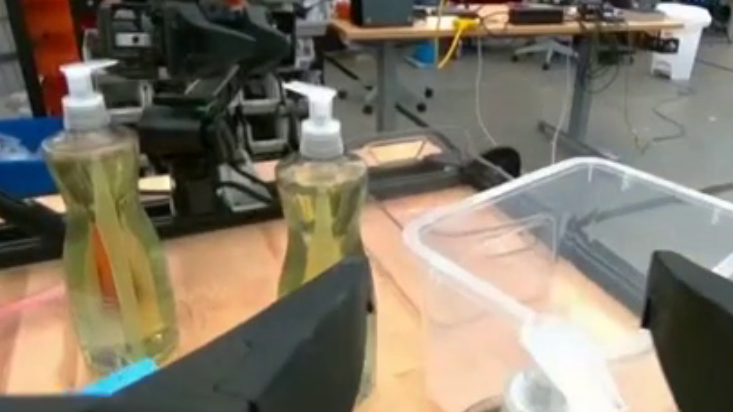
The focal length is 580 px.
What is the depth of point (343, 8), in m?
2.49
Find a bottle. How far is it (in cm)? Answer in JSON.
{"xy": [121, 300], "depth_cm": 46.0}
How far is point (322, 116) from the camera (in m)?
0.38
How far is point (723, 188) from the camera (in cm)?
298.4
